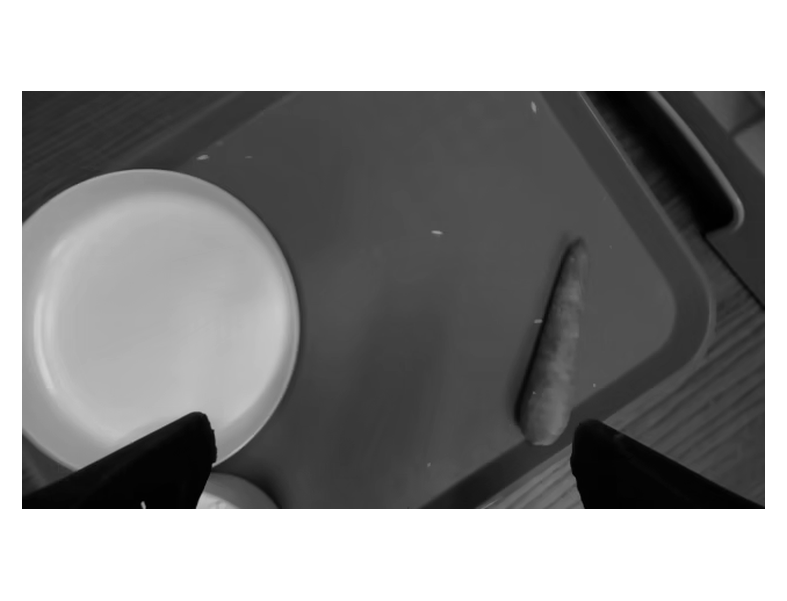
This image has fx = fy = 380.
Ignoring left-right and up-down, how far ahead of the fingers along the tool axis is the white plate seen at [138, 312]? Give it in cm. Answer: 14.2 cm
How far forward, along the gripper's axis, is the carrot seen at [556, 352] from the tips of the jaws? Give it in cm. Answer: 11.5 cm
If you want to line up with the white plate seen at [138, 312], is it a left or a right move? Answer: left
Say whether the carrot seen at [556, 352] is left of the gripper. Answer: nope
